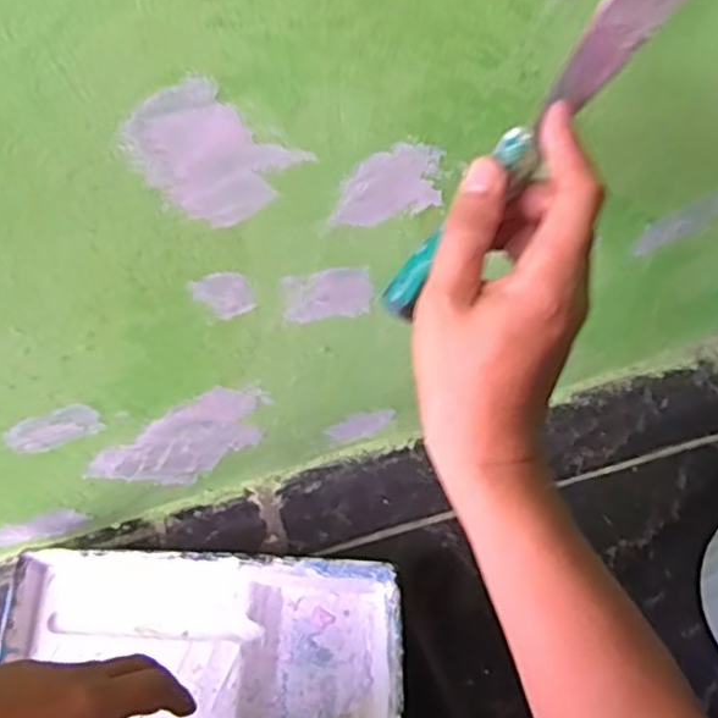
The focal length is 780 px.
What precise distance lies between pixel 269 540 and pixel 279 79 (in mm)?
482

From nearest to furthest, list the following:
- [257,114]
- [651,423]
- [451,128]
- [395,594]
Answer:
[257,114] → [451,128] → [395,594] → [651,423]

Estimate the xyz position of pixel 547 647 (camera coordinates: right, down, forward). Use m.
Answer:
(0.082, 0.125, 0.326)

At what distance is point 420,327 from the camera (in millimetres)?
346

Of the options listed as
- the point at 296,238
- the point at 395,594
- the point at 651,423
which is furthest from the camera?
the point at 651,423

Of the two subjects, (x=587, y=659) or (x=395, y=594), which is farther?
(x=395, y=594)

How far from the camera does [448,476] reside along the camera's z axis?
343 millimetres

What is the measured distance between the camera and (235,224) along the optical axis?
43.1 centimetres

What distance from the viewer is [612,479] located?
743 millimetres

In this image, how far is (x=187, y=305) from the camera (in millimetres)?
484

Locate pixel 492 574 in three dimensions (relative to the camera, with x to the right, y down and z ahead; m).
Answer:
(0.059, 0.096, 0.338)

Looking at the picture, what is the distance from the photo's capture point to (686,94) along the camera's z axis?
0.443 metres

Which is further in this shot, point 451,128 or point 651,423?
point 651,423

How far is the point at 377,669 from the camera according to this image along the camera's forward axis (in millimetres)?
684

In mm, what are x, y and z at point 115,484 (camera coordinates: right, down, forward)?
(-212, 110, 682)

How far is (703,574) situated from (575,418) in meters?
0.190

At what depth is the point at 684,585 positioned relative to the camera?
69.0 cm

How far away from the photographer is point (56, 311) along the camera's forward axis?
0.452 metres

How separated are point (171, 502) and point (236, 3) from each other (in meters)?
0.532

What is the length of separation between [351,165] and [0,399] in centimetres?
27.9

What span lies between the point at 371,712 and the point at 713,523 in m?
0.366

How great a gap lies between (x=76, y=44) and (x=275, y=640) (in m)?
0.531
